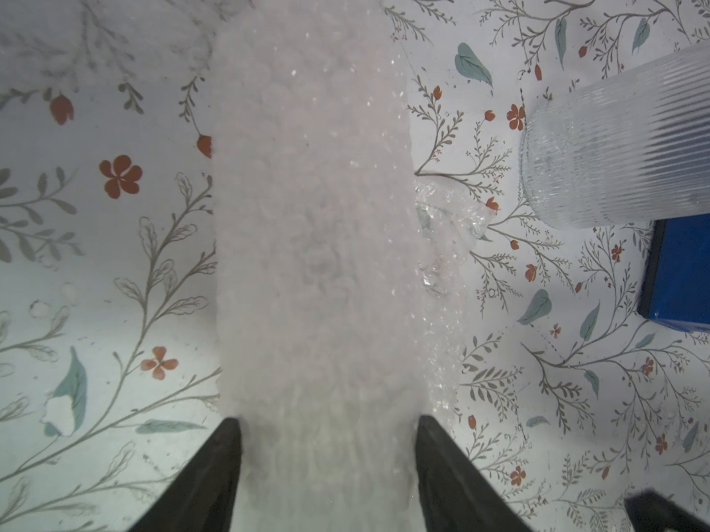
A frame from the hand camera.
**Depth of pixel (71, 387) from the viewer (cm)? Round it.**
12 cm

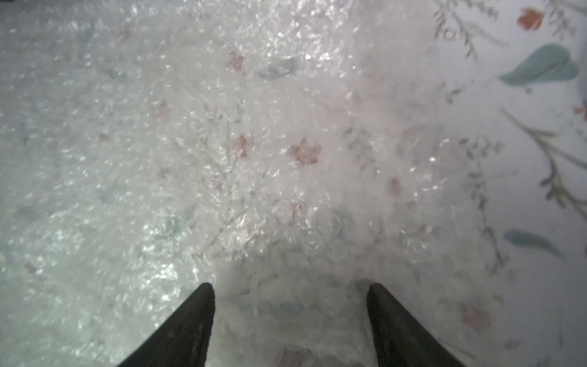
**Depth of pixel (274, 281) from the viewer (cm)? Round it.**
11 cm

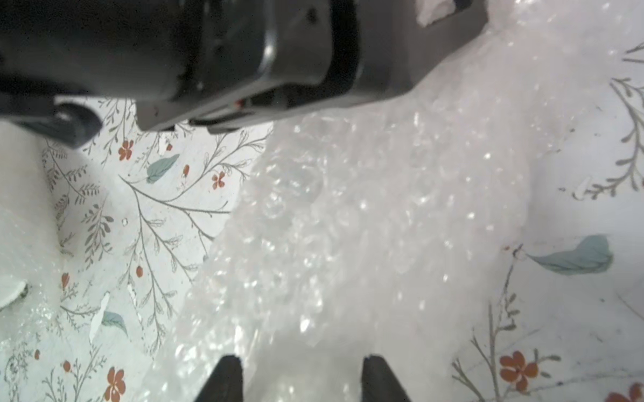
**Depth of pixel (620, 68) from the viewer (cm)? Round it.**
17 cm

